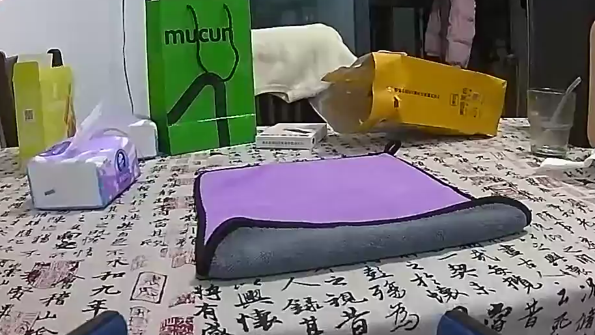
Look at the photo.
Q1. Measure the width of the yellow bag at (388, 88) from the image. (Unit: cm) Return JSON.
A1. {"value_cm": 11.3}

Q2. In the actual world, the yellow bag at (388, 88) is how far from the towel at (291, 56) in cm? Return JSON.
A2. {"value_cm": 103.0}

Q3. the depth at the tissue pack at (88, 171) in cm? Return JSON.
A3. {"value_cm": 51.3}

